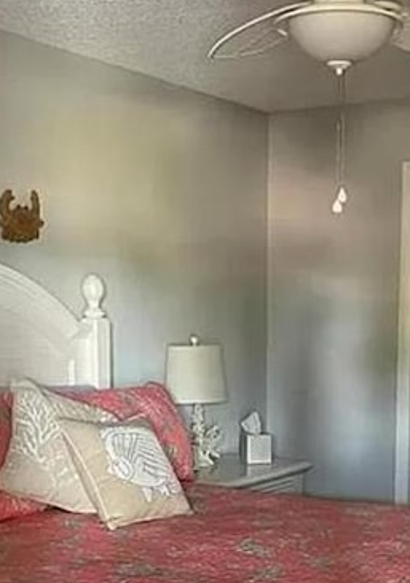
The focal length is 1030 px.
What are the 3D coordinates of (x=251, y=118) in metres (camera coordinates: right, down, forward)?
(0.22, -0.80, 5.00)

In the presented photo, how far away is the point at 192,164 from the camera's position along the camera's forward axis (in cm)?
460

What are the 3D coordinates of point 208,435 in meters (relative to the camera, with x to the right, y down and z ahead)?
(0.01, 0.60, 4.21)

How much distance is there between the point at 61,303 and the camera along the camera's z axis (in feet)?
12.7

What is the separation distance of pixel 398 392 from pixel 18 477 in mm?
2302

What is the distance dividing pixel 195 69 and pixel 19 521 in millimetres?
2095

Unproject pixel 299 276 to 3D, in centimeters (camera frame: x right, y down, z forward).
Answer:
(46, -7, 503)

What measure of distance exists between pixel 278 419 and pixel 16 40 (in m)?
2.24

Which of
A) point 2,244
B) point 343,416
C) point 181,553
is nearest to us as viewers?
point 181,553

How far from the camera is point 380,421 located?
478 cm

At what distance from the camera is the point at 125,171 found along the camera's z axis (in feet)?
13.9

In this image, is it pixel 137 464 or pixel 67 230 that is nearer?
pixel 137 464

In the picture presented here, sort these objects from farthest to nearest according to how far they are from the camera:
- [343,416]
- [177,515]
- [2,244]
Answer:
1. [343,416]
2. [2,244]
3. [177,515]

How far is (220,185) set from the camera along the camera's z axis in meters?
4.79

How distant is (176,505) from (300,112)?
2536mm

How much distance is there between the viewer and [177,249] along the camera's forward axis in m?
4.51

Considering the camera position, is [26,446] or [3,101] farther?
[3,101]

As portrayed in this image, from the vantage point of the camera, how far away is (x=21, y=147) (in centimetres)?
375

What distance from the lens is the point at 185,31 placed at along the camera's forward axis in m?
3.71

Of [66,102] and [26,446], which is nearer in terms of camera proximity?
[26,446]

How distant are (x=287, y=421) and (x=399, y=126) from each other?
1.50 metres

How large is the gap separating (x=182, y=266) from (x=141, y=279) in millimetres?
297

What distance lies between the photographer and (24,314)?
365 cm
